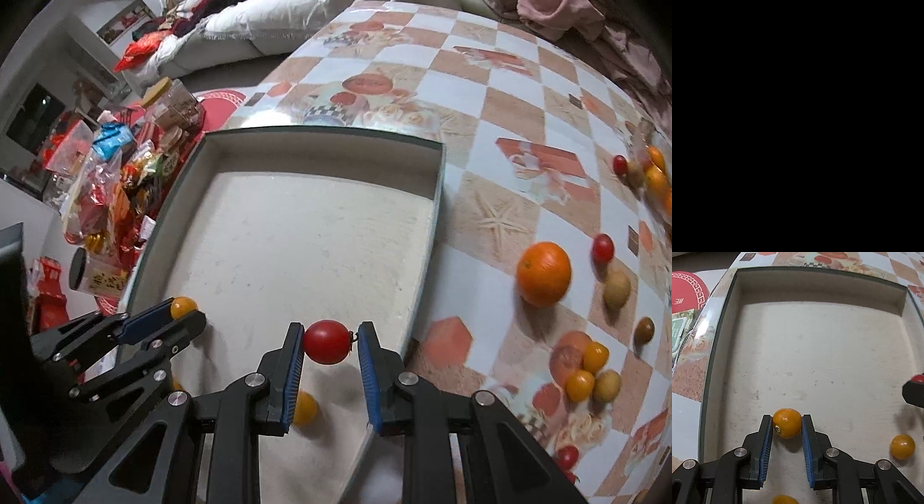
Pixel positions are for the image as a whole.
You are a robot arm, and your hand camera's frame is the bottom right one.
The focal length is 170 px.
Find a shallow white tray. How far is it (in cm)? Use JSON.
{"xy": [821, 353], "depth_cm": 15.6}
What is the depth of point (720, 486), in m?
0.054
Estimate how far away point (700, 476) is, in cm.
6.4
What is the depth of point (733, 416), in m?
0.137
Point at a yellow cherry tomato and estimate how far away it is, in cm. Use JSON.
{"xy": [787, 426], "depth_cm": 11.2}
